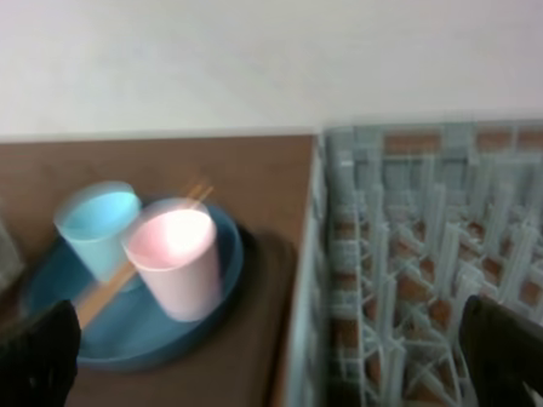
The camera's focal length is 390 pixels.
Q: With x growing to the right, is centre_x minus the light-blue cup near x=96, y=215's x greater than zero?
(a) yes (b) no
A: a
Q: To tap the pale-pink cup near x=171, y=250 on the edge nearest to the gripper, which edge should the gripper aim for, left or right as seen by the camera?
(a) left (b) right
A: b
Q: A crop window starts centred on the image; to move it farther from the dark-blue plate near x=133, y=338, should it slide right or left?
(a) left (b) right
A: b
